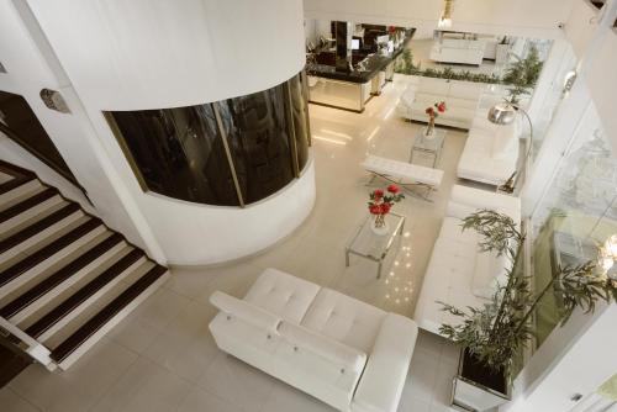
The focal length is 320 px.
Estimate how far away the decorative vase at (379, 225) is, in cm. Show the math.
Edge pixels: (379, 215), (379, 235)
Physical size ≈ 28.9 cm
Apparent size = 235 − 215 = 20 px
Depth = focal length × physical size / apparent size = 320 × 28.9 / 20 = 462.4 cm
